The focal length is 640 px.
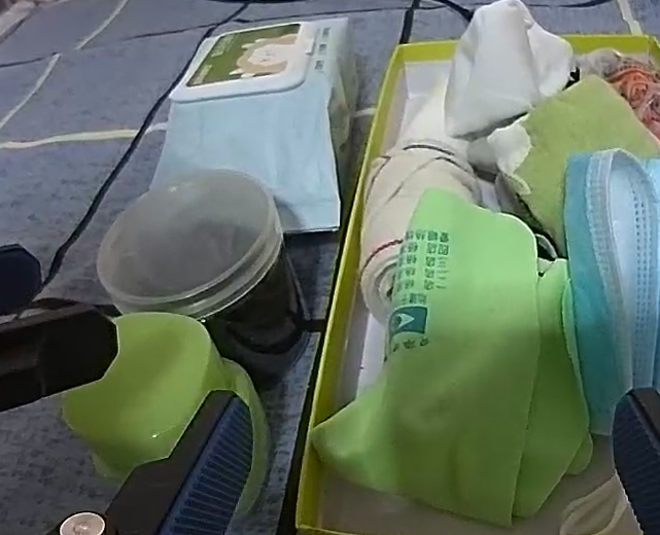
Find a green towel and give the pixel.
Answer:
(580, 142)

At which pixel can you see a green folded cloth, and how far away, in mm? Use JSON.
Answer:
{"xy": [472, 367], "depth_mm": 180}

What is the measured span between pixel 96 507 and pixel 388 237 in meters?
0.151

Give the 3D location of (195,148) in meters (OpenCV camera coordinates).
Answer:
(-0.060, -0.051, 0.272)

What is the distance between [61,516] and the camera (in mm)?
217

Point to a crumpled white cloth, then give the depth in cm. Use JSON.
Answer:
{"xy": [502, 70], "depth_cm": 25.3}

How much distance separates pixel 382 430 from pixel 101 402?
8.3cm

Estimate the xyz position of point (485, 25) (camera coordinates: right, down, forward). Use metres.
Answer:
(0.065, -0.104, 0.251)

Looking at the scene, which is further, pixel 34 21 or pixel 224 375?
pixel 34 21

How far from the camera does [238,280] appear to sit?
8.20 inches

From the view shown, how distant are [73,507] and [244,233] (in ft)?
0.415

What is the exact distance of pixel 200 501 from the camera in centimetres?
9.3

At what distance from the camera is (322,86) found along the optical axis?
276 millimetres

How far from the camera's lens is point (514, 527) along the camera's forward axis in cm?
17.6

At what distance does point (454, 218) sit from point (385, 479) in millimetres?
88

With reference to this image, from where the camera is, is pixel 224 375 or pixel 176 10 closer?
pixel 224 375

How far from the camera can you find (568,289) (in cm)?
17.6

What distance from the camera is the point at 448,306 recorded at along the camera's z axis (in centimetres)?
19.0

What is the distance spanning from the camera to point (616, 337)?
160 mm

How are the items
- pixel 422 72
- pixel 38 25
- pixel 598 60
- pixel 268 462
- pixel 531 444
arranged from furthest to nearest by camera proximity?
1. pixel 38 25
2. pixel 422 72
3. pixel 598 60
4. pixel 268 462
5. pixel 531 444
